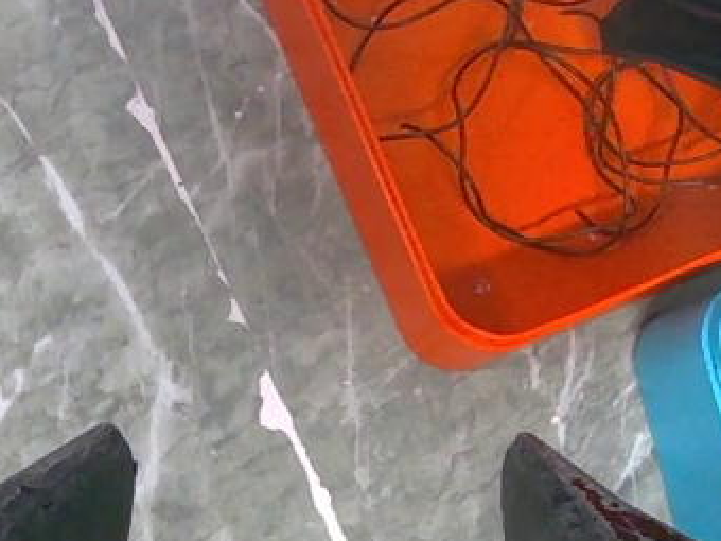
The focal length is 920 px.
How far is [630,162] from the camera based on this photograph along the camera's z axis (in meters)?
0.364

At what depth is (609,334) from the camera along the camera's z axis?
0.350 metres

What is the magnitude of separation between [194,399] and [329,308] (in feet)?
0.194

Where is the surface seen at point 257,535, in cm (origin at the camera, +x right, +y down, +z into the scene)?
(-3.6, 9.3, 31.5)

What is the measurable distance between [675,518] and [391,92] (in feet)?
0.633

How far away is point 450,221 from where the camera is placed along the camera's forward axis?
1.140 ft

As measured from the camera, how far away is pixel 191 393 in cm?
32.2

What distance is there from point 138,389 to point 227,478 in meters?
0.044

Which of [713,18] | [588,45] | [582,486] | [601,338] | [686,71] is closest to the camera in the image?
[582,486]

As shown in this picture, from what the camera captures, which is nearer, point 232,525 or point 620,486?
point 232,525

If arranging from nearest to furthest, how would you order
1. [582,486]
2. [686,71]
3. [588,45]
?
[582,486]
[686,71]
[588,45]

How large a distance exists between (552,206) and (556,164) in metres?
0.017

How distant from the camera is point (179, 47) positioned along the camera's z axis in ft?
1.154

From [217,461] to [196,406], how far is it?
0.069 feet

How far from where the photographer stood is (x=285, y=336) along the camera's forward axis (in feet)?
1.090

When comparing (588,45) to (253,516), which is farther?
(588,45)

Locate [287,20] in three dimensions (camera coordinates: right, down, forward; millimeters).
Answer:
(-26, -88, 333)

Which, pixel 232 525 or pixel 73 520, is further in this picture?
pixel 232 525

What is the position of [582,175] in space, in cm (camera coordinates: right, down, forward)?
(8.6, -3.6, 36.0)

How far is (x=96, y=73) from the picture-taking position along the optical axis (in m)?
0.345

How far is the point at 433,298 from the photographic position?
28.7 cm

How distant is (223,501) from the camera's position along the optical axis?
0.315 meters
